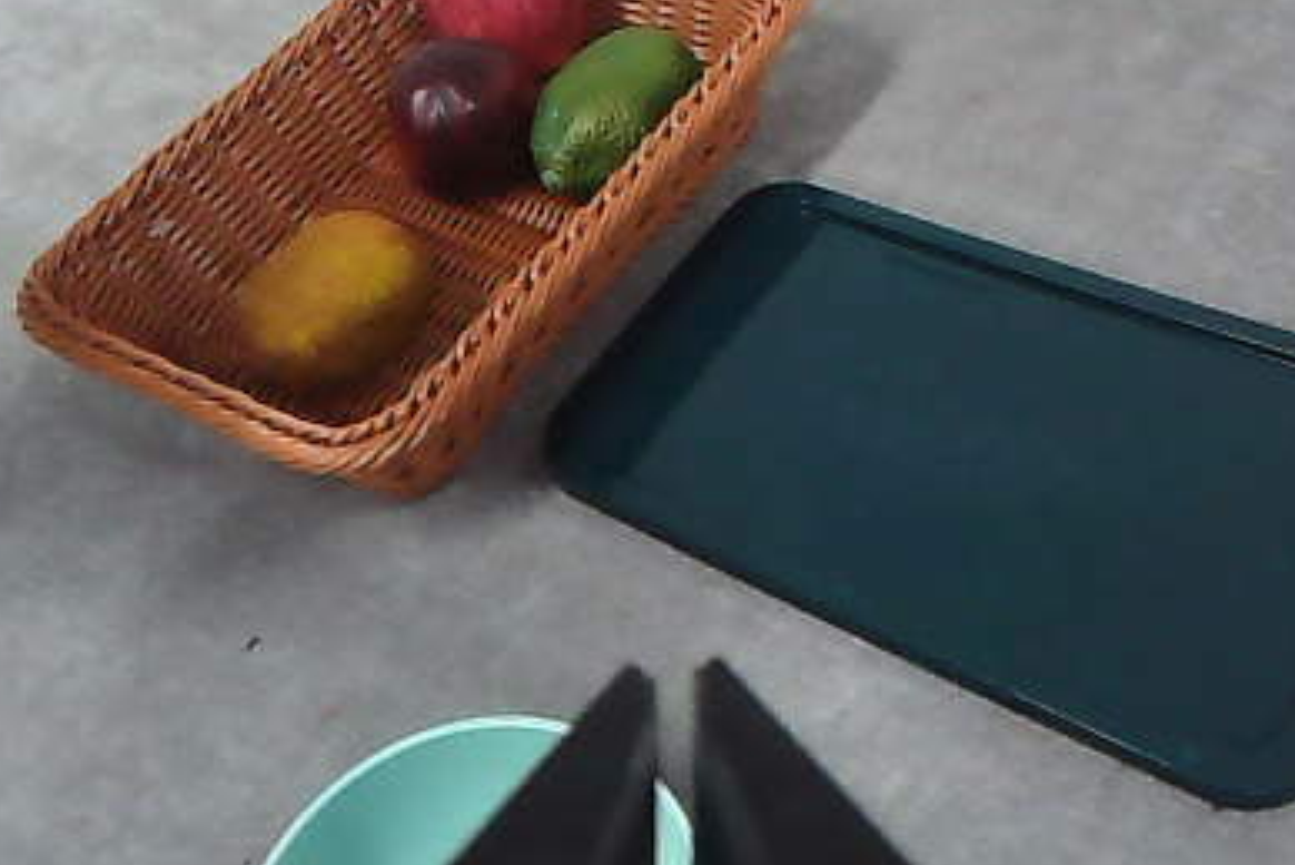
For a robot that picked up the dark tray located at [1012, 475], which way would it carry it to reach the golden oval fruit, left or right in the frame? Left.
What should the robot do to move the wicker basket located at [675, 155] to where the golden oval fruit located at [332, 295] is? Give the distances along the camera's left/right, up/down and forward/back. 12.0 cm left; 5.0 cm down; 0.6 cm back.
As the image shows it, is the dark tray located at [1012, 475] left or right of the purple fruit located at [458, 98]? Right.
Horizontally, relative to the golden oval fruit, is the green fruit located at [612, 98] left or right in the picture? Right.
In the displayed image, does the dark tray located at [1012, 475] lie down or up relative to the wicker basket located at [675, 155]? Down.
To drag the green fruit located at [612, 98] across to the golden oval fruit, does it go up or down in the image? Down.
